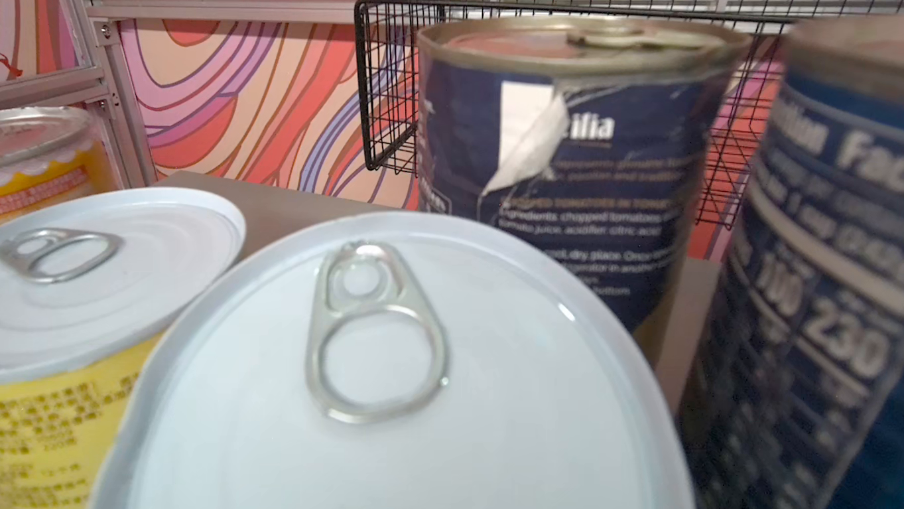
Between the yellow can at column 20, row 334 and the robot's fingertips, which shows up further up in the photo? The yellow can at column 20, row 334.
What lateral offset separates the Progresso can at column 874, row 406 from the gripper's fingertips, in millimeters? Right 56 millimeters.
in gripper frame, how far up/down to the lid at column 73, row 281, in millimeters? Up 22 millimeters.
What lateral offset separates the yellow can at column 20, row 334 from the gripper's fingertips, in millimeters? Left 79 millimeters.
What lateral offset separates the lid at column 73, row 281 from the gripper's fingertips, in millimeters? Left 80 millimeters.
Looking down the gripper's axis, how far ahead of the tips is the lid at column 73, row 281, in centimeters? About 2.9 centimeters.
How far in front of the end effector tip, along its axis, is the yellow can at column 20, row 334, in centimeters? About 1.1 centimeters.
